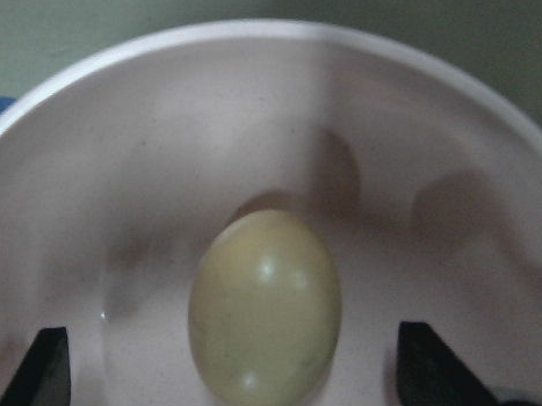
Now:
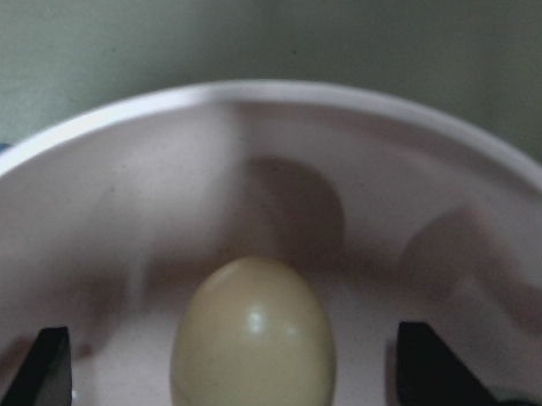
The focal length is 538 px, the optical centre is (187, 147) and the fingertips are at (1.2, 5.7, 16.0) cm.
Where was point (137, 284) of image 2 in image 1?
[163, 239]
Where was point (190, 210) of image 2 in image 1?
[215, 167]
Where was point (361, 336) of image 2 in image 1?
[368, 295]
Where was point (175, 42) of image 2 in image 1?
[207, 13]
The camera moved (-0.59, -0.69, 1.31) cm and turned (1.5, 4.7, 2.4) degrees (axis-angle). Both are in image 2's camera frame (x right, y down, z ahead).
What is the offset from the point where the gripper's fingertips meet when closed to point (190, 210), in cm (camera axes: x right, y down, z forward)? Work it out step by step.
In image 1: (215, 167)
Lens distortion: small
Corrected for the turn = (215, 167) rotated by (-1.5, -4.7, -2.4) degrees = (172, 181)
Disparity in y = 181 - 210 = -29 px
Pixels from centre = 181 - 147 = 34 px
Depth = (focal length * move down - pixels from centre * move ahead) / disparity = (538 * (-0.69) - 34 * 1.31) / (-29) = (-371.22 - 44.54) / (-29) = -415.76 / (-29) = 14.3 cm
Right of the camera = (x - centre x) * depth / focal length = (190 - 187) * 14.3 / 538 = 0.1 cm
Down from the camera = (y - centre y) * depth / focal length = (210 - 147) * 14.3 / 538 = 1.7 cm
From the fingertips = (right, down, depth) - fingertips = (0.1, 1.7, 14.3) - (1.2, 5.7, 16.0) = (-1.1, -4.0, -1.7) cm
Would closing now pinch that exact spot? no
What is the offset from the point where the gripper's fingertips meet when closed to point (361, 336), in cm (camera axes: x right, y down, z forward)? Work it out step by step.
In image 1: (368, 295)
Lens distortion: small
Corrected for the turn = (368, 295) rotated by (-1.5, -4.7, -2.4) degrees = (327, 300)
Disparity in y = 300 - 336 = -36 px
Pixels from centre = 300 - 147 = 153 px
Depth = (focal length * move down - pixels from centre * move ahead) / disparity = (538 * (-0.69) - 153 * 1.31) / (-36) = (-371.22 - 200.43) / (-36) = -571.65 / (-36) = 15.9 cm
Right of the camera = (x - centre x) * depth / focal length = (361 - 187) * 15.9 / 538 = 5.1 cm
Down from the camera = (y - centre y) * depth / focal length = (336 - 147) * 15.9 / 538 = 5.6 cm
From the fingertips = (right, down, depth) - fingertips = (5.1, 5.6, 15.9) - (1.2, 5.7, 16.0) = (3.9, -0.1, -0.1) cm
Would closing now pinch that exact spot? maybe
